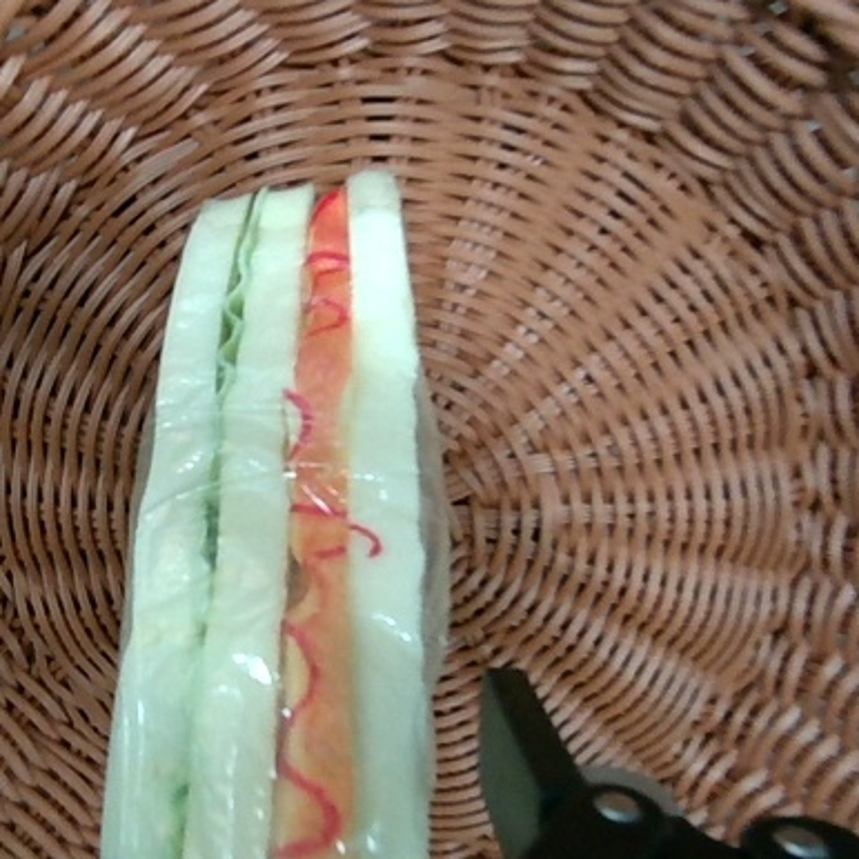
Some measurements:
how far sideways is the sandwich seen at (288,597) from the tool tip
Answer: right by 0.9 cm
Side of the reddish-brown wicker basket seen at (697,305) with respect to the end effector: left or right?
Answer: right
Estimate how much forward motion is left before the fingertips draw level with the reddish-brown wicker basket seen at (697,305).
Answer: around 5.3 cm
